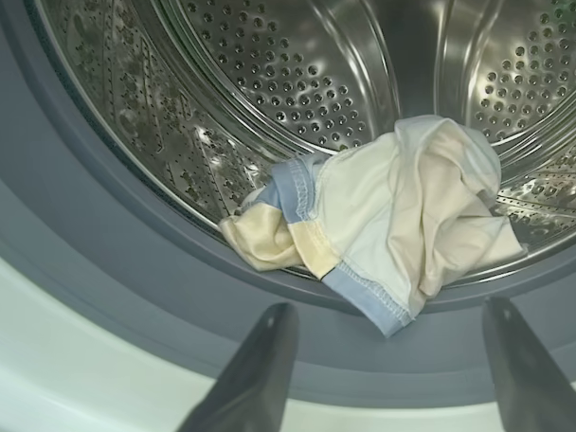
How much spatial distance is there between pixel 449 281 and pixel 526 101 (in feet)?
1.027

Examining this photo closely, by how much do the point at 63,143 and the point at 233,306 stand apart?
105 mm

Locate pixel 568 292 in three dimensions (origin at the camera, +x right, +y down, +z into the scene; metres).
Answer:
(0.141, 0.039, 0.211)

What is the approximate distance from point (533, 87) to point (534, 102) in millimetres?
17

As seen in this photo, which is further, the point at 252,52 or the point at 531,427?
the point at 252,52

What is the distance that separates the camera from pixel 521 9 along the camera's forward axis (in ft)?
1.353

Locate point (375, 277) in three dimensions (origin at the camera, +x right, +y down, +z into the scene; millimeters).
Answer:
(45, 33, 240)

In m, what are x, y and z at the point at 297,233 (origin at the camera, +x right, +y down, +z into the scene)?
(0.006, 0.010, 0.266)

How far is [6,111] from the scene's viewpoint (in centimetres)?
20.0

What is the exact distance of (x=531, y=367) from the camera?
0.243 feet

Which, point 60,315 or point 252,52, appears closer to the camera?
point 60,315

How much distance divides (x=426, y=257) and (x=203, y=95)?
1.157ft

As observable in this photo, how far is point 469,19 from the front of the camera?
42.1cm

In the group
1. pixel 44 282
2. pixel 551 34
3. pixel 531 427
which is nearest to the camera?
pixel 531 427

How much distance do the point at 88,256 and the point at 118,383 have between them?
76 mm

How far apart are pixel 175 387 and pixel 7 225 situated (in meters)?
0.104

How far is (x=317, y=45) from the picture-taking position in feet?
1.565

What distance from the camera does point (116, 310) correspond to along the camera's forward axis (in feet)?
0.707

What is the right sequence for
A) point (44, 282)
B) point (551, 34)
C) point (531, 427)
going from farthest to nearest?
point (551, 34) > point (44, 282) > point (531, 427)

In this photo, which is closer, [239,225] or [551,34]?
[239,225]

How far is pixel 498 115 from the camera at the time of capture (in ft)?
1.561

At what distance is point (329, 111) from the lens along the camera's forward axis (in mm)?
517

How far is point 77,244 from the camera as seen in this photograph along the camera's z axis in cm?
20.4
